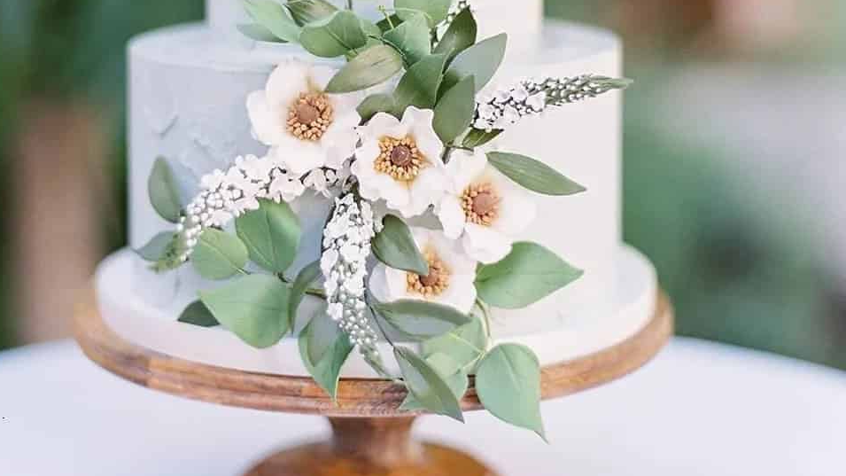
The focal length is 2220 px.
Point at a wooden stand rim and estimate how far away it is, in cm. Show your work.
Position in the image: (347, 390)
Endpoints: (89, 357), (668, 338)
Span in pixels = sqrt((668 - 89)^2 + (357 - 338)^2) = 579 px
True span: about 25.5 cm
Depth = focal length * true span / span in pixels = 2220 * 25.5 / 579 = 97.8 cm
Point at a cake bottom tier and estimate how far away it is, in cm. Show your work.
Position in the image: (286, 361)
Endpoints: (114, 327), (650, 317)
Span in pixels = sqrt((650 - 114)^2 + (327 - 317)^2) = 536 px
True span: about 24.4 cm
Depth = focal length * true span / span in pixels = 2220 * 24.4 / 536 = 101.1 cm
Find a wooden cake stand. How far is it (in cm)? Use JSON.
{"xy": [358, 471], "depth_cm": 107.0}
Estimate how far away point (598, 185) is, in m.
1.029
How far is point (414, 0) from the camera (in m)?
0.954
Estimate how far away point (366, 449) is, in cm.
107.7
